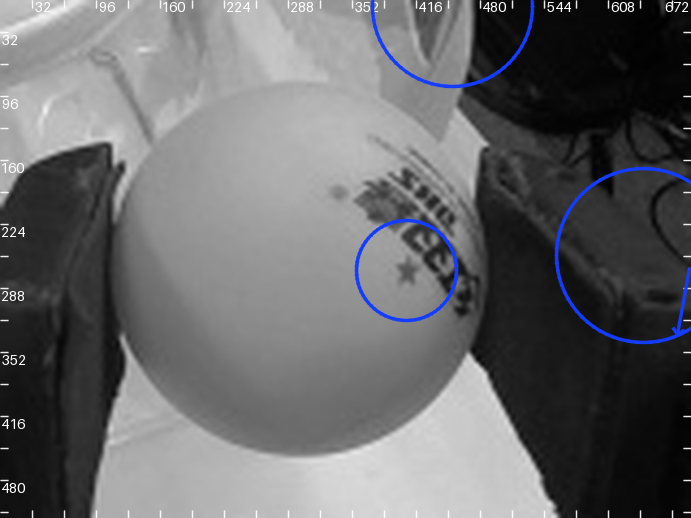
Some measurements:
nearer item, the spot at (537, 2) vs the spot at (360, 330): the spot at (360, 330)
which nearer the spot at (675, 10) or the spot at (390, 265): the spot at (390, 265)
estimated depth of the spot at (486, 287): 99mm
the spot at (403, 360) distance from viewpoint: 91mm
